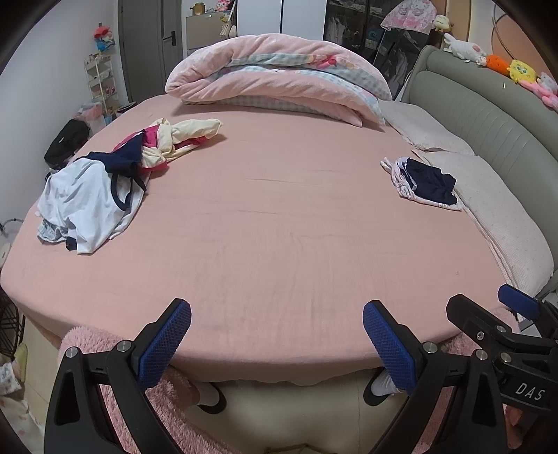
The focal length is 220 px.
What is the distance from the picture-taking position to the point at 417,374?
0.055m

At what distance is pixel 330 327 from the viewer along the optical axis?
277 millimetres

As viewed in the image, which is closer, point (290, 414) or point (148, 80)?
point (290, 414)

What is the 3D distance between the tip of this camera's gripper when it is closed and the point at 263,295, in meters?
0.181

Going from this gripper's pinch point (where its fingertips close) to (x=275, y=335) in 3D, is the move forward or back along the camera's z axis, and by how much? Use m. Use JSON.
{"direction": "forward", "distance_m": 0.137}

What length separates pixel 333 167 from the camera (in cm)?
53.5

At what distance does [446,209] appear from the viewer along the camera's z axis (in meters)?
0.467

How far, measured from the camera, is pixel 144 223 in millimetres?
378

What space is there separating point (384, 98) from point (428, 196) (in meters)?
0.572

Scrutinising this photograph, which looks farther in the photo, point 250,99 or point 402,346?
point 250,99

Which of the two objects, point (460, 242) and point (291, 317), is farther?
point (460, 242)

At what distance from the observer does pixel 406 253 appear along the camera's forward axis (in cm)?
36.5

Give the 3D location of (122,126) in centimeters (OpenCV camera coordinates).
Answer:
(-74.1, -53.4, 73.8)

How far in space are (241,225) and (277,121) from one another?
1.757 feet

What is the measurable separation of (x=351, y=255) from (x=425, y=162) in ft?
1.964

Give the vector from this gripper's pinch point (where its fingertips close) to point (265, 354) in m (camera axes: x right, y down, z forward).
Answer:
(-0.014, 0.118, 0.120)

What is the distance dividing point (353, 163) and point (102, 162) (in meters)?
0.647

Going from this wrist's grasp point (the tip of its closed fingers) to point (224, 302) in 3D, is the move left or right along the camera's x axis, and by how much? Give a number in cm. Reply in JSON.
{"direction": "left", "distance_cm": 7.4}

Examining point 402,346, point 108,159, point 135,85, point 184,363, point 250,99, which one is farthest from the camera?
point 135,85

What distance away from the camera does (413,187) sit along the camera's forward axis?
46.6 cm

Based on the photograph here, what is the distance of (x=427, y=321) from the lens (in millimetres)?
275

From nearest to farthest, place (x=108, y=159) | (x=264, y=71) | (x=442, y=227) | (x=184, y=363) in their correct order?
(x=184, y=363), (x=108, y=159), (x=442, y=227), (x=264, y=71)

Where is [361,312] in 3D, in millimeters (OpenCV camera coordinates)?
(127, 112, 291)

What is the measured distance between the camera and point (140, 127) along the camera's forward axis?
0.703 metres

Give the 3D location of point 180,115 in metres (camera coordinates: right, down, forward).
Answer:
(-0.426, -0.536, 0.773)

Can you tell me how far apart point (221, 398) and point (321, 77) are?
117.5 centimetres

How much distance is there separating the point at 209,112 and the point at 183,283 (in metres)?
0.788
